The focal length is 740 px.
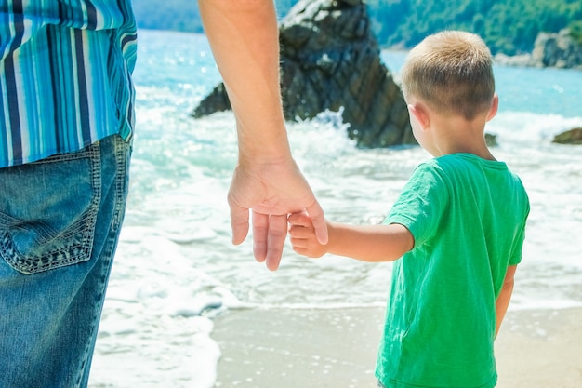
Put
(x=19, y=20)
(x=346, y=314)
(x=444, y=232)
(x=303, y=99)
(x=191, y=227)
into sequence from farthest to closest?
(x=303, y=99)
(x=191, y=227)
(x=346, y=314)
(x=444, y=232)
(x=19, y=20)

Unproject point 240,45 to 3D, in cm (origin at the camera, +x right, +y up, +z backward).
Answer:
(-10, 28, -142)

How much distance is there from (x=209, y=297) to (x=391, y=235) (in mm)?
2426

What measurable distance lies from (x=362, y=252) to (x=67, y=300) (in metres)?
0.76

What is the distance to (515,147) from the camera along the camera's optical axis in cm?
1314

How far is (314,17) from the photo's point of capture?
12.5 meters

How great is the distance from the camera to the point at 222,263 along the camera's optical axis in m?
4.79

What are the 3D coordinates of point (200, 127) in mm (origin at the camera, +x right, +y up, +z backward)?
(-1456, 1075, -11961)

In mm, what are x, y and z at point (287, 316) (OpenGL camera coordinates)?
(-17, -638, -3875)

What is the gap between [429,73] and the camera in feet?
6.99

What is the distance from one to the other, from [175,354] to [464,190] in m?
1.87

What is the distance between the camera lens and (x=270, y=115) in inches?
58.7

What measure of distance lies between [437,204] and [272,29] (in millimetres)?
734

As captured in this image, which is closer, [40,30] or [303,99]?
[40,30]

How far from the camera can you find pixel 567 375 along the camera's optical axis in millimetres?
3170

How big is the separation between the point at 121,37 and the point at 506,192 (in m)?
1.16

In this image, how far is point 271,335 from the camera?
11.8 ft

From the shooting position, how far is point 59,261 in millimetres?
1298

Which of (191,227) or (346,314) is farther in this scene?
(191,227)

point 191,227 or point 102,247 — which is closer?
point 102,247

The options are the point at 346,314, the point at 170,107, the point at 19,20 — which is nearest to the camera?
the point at 19,20

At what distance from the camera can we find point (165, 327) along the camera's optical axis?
373cm

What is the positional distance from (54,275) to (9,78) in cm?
34
